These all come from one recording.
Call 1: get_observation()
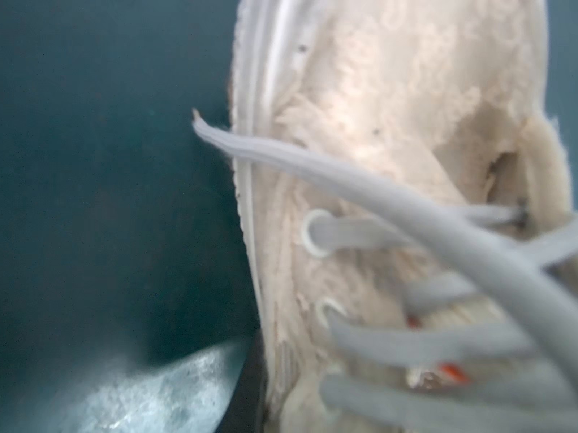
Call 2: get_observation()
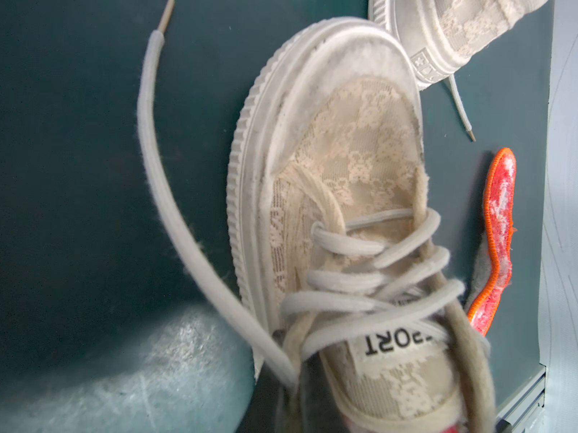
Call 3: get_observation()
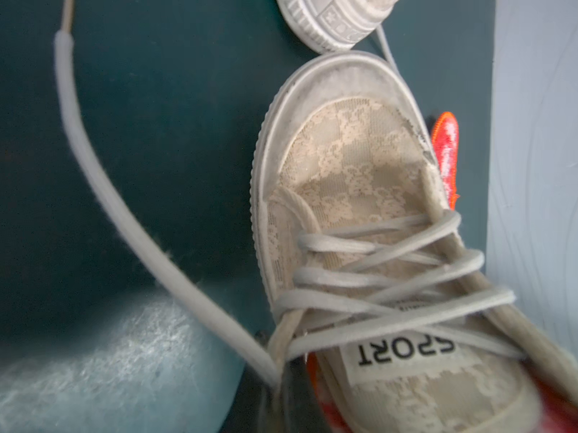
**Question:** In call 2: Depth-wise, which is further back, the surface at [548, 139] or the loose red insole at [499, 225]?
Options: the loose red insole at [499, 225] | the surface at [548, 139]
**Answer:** the surface at [548, 139]

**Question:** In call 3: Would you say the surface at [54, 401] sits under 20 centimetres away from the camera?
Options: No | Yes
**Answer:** Yes

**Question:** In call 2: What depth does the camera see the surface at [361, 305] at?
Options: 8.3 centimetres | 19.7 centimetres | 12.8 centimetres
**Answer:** 8.3 centimetres

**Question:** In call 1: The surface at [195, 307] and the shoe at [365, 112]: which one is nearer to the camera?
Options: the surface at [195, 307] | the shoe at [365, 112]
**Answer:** the shoe at [365, 112]

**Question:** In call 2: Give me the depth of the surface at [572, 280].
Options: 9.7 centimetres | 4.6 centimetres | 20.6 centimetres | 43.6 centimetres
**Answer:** 43.6 centimetres

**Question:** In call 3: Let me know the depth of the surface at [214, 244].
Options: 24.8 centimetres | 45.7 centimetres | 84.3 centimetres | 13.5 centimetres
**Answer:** 13.5 centimetres

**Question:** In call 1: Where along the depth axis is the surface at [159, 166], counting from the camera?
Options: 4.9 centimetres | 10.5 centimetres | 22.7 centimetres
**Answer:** 10.5 centimetres

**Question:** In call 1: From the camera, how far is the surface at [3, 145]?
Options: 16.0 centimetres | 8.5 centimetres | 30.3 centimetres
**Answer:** 8.5 centimetres

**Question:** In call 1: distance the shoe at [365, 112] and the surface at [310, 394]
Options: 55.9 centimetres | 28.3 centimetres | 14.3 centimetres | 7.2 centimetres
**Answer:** 7.2 centimetres

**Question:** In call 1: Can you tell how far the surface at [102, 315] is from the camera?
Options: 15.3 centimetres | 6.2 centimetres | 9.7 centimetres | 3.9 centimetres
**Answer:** 9.7 centimetres

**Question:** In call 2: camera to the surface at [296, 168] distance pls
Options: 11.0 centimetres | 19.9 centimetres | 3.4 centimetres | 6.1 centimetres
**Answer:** 11.0 centimetres

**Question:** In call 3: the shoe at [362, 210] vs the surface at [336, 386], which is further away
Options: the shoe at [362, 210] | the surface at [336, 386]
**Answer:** the shoe at [362, 210]

